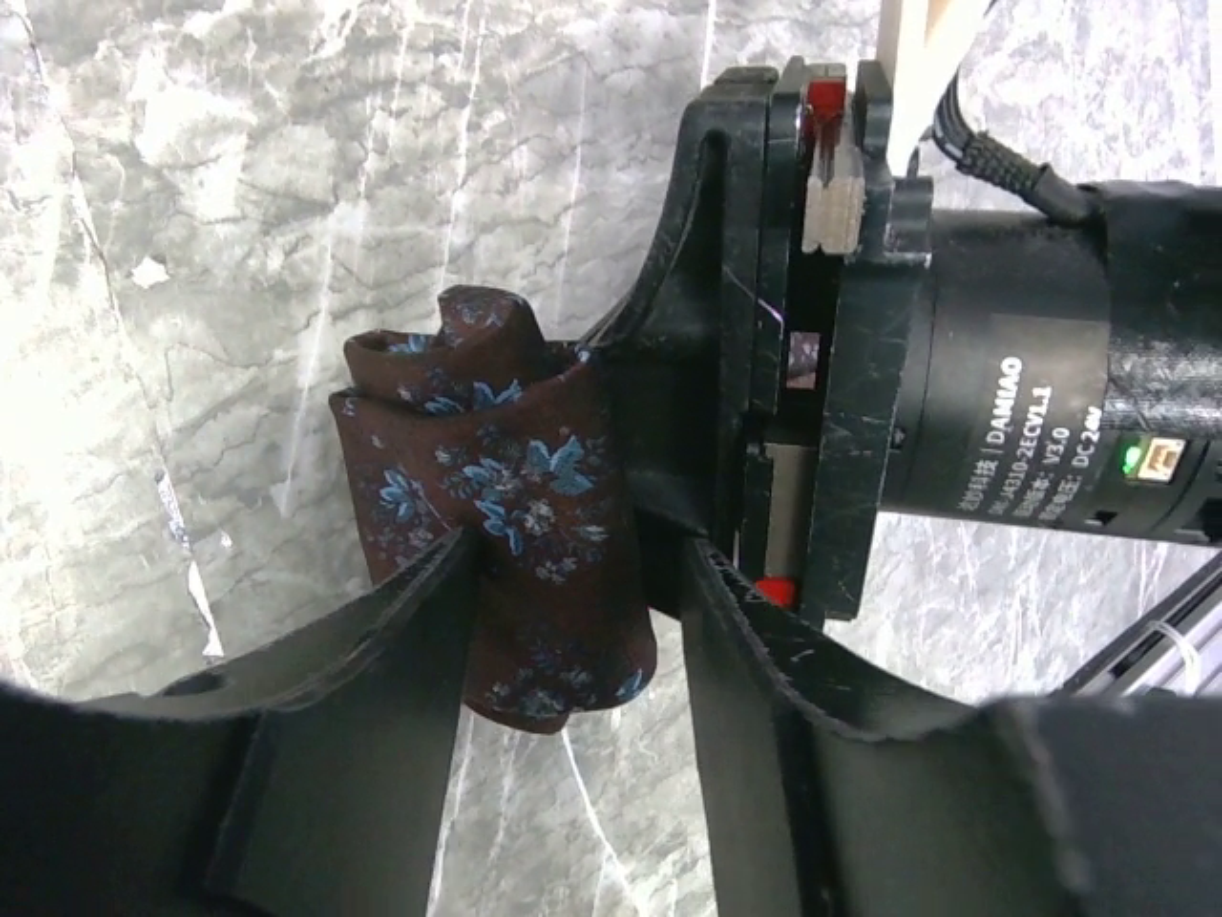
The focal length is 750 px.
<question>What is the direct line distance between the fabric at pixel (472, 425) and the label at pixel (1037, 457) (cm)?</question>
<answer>~9.5 cm</answer>
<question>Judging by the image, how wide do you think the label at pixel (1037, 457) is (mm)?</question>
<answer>~18 mm</answer>
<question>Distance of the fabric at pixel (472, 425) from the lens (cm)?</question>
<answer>~13.6 cm</answer>
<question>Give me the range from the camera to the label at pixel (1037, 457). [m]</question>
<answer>~0.117 m</answer>
